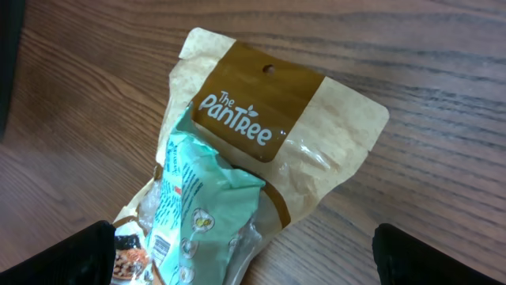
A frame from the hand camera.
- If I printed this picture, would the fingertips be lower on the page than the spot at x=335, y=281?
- no
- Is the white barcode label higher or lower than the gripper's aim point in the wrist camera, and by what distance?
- down 2.5 inches
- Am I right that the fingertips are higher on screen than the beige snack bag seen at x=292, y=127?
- no
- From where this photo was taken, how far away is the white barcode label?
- 6.8 inches
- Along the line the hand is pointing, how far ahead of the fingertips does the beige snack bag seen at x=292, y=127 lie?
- 2.7 inches
